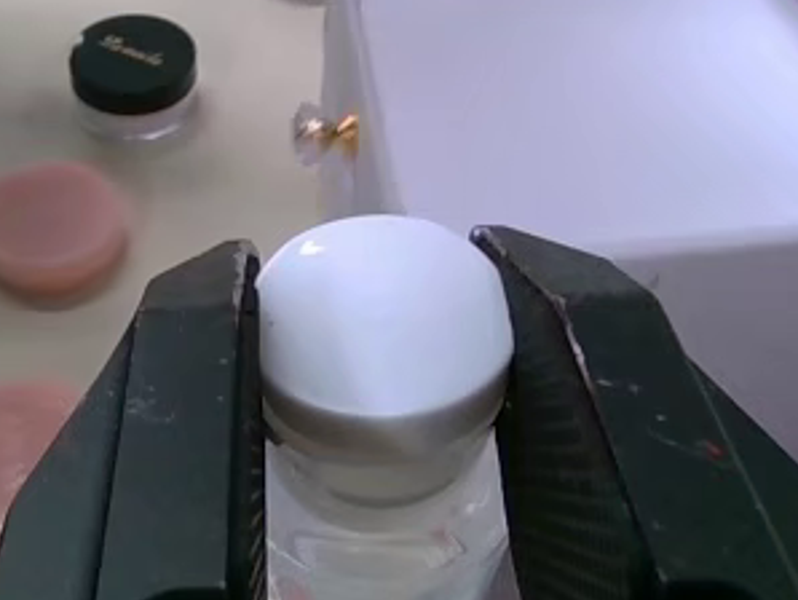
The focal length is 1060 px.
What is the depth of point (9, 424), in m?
0.322
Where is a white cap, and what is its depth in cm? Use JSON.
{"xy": [384, 309], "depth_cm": 8.6}
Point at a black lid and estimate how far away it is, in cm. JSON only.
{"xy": [132, 62], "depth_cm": 42.7}
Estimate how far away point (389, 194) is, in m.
0.251
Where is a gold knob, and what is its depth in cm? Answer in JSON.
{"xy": [317, 135], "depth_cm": 30.9}
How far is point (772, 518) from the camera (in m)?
0.062
